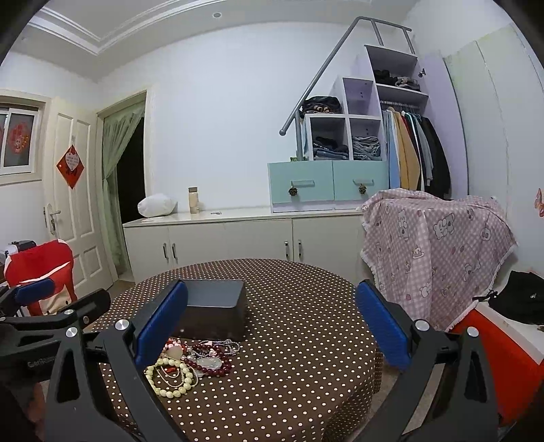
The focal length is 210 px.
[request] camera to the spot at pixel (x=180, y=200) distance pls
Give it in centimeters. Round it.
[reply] I'd estimate 163 cm.
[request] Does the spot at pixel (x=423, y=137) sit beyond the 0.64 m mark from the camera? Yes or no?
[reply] yes
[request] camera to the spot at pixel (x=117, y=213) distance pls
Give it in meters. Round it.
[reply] Maybe 2.13 m.
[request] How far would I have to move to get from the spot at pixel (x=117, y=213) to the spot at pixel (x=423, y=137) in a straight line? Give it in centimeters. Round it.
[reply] ~314 cm
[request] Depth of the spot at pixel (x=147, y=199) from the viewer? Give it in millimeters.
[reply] Looks like 1429 mm.
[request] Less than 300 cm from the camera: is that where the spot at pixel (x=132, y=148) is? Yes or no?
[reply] yes
